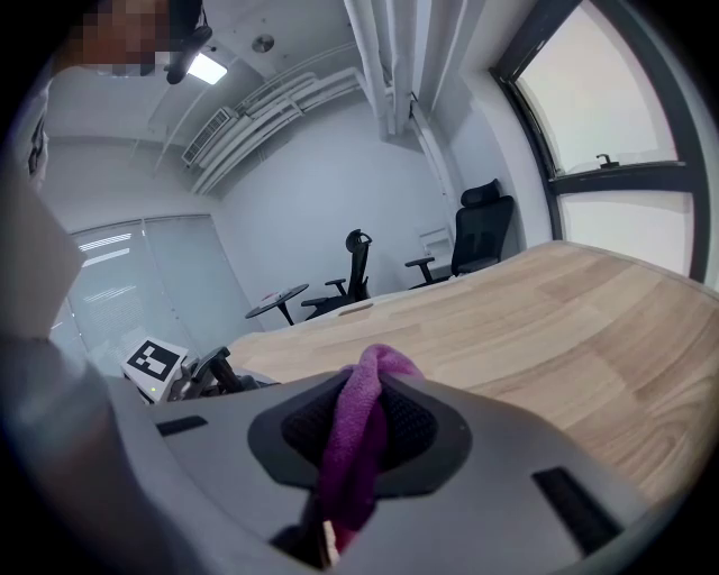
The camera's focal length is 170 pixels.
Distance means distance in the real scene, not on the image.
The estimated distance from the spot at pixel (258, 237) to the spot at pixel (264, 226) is 0.2 m.
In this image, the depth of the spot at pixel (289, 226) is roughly 2.0 m.
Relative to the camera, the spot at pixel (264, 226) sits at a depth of 2.1 m.
